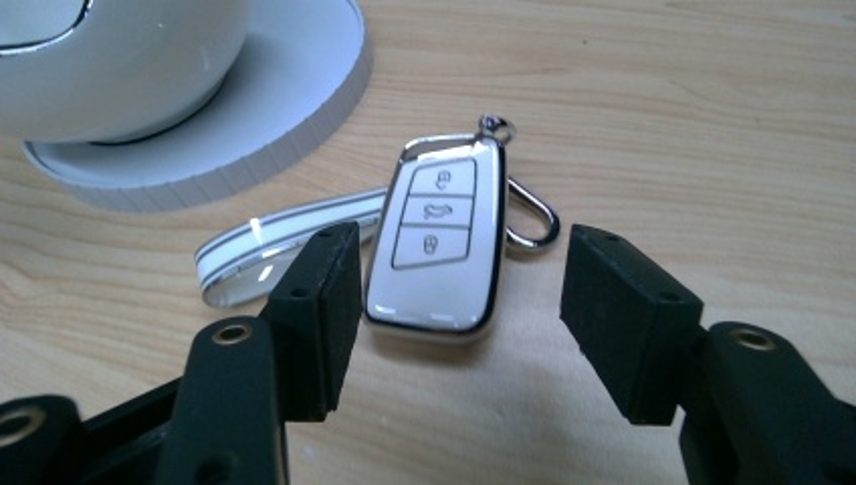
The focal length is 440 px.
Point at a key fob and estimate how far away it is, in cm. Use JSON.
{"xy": [433, 275], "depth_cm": 12.8}
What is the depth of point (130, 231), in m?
0.18
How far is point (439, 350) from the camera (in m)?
0.14
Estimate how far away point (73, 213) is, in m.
0.18
